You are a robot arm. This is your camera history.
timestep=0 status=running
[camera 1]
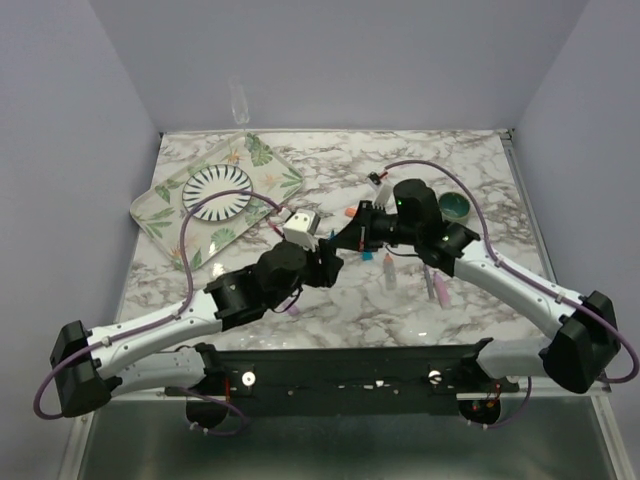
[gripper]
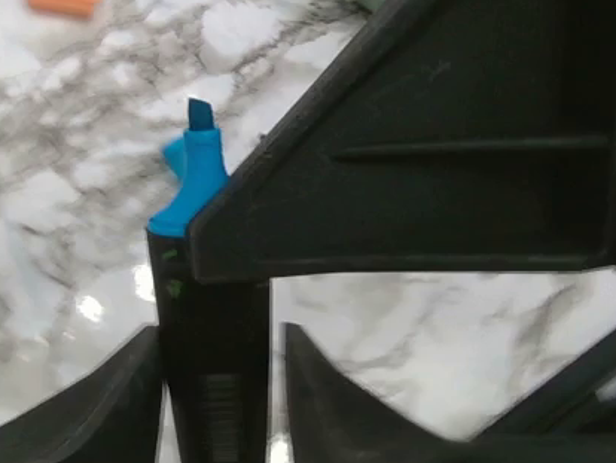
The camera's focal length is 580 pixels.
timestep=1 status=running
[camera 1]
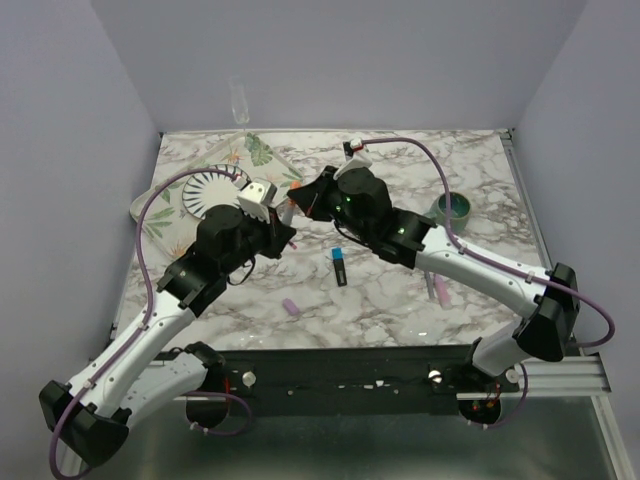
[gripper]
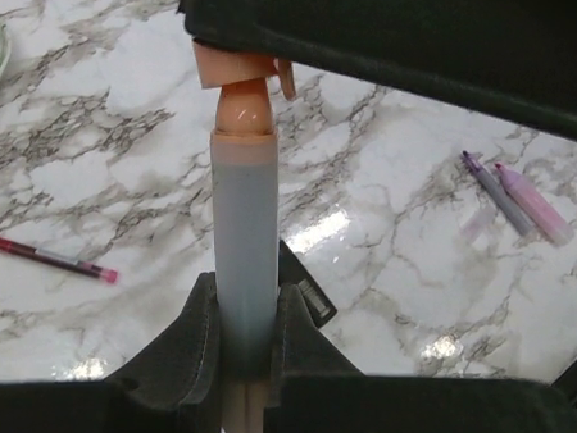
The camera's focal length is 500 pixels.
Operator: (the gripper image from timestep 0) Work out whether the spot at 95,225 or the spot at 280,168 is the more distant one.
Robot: spot at 95,225
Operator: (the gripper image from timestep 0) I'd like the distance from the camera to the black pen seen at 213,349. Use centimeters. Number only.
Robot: 13
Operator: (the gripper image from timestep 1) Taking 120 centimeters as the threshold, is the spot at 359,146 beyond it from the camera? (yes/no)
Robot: no
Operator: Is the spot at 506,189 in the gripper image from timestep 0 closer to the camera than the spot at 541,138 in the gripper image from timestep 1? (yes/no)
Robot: yes
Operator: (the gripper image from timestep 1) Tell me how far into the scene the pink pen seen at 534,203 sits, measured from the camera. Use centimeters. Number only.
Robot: 50
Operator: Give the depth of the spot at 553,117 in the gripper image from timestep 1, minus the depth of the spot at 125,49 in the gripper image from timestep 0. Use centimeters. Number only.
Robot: -30
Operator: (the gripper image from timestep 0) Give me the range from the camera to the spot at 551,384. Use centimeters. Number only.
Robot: 46
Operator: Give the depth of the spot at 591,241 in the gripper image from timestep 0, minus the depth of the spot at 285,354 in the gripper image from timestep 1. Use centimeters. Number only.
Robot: 3
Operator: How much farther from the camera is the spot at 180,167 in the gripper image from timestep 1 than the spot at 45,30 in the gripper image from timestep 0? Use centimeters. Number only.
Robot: 6
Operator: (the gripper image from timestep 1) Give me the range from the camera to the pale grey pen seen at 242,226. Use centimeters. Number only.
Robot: 11
